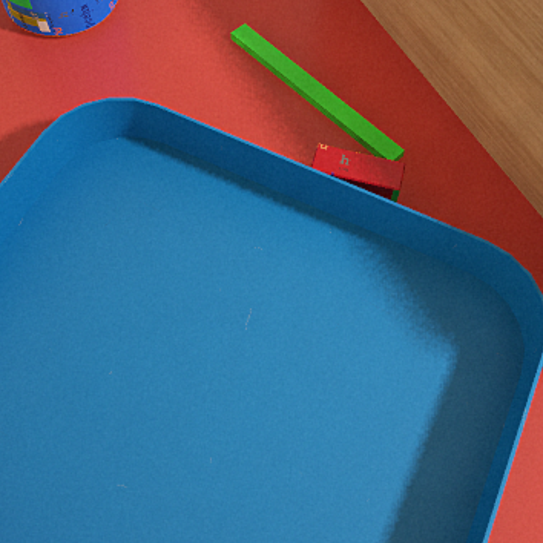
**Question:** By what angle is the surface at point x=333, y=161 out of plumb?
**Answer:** 90°

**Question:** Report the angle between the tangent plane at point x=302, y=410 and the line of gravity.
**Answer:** 90°

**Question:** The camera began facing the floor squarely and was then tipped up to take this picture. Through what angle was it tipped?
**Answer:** 26°

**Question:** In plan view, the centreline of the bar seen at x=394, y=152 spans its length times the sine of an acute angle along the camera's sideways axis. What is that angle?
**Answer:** 45°

